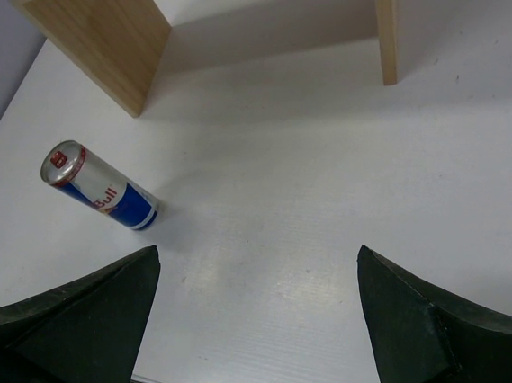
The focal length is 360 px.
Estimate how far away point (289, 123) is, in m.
0.44
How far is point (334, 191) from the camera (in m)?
0.38
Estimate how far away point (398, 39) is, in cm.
43.4
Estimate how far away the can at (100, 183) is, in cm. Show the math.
Physical size: about 13.8 cm
Endpoints: (47, 155), (157, 214)
Apparent size = sqrt((157 - 47)^2 + (214 - 155)^2) = 125 px
Distance = focal length * physical size / apparent size = 360 * 13.8 / 125 = 39.7 cm
